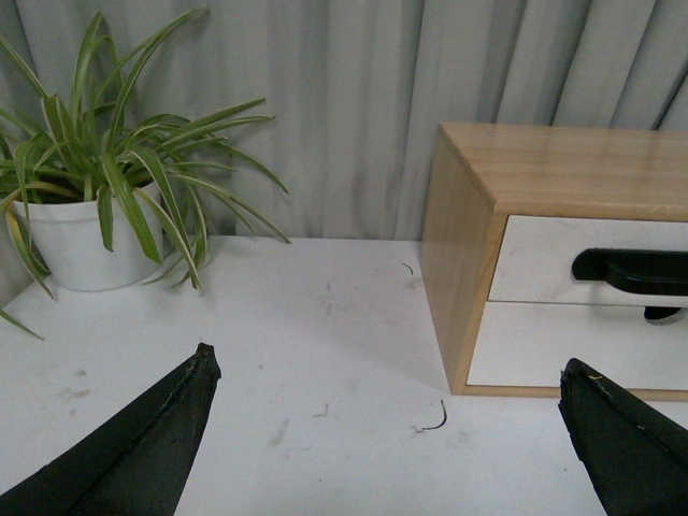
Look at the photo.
> Depth estimate for the surface at x=624, y=331, please.
38.2 centimeters.
> So how far away from us is the surface at x=404, y=185 in this picture?
64.9 centimeters.
> What distance separates the surface at x=502, y=43 from the white pot located at x=75, y=243? Answer "NOT_FOUND" if you can't see it.
58.5 centimeters.
> Camera-to-white tabletop located at x=323, y=323 range? Answer "NOT_FOUND" if you can't see it.
52.9 centimeters.
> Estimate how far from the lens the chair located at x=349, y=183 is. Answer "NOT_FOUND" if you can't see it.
NOT_FOUND
